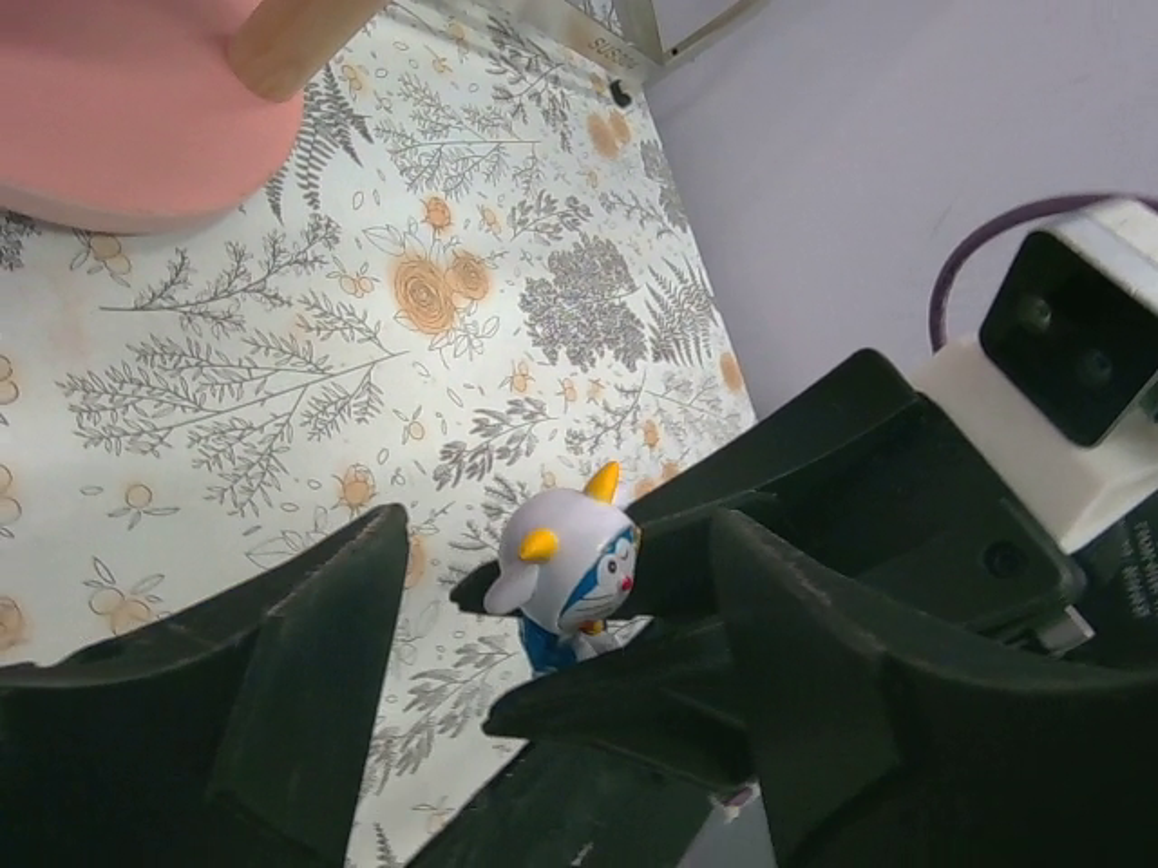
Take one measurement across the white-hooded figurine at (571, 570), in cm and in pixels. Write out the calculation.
True span ≈ 3.1 cm
Edge pixels: (486, 602), (637, 546)
Apparent span = √((637 − 486)² + (602 − 546)²) = 161 px
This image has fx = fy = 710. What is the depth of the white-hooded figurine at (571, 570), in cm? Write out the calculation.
Distance from the camera = focal length × true span / apparent span = 710 × 3.1 / 161 = 13.7 cm
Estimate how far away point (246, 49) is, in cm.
27.5
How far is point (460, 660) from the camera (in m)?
0.339
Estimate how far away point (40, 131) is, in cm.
22.2
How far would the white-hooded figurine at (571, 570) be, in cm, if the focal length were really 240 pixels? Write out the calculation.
Distance from the camera = focal length × true span / apparent span = 240 × 3.1 / 161 = 4.6 cm
